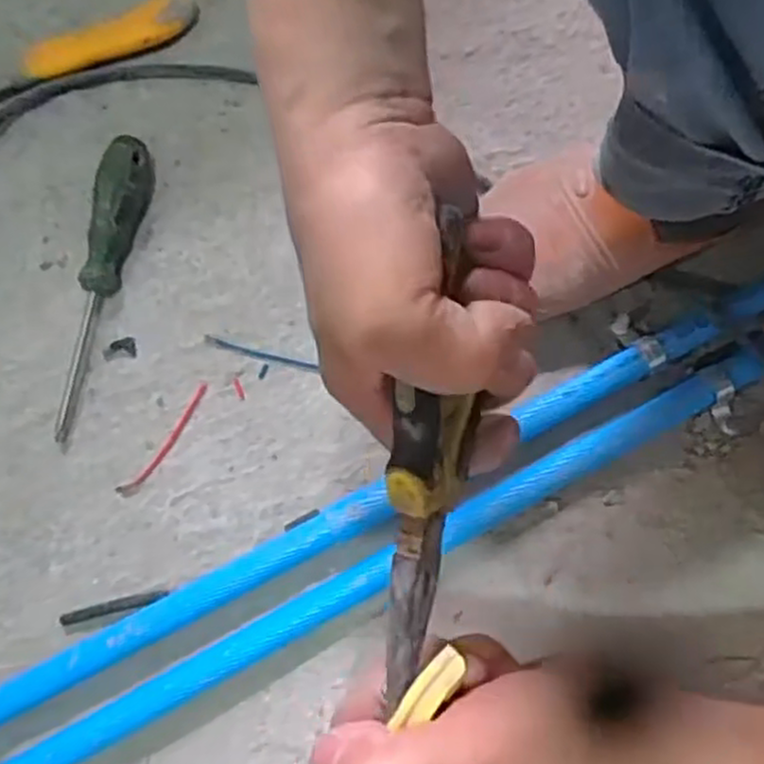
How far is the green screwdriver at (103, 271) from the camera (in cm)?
48.2
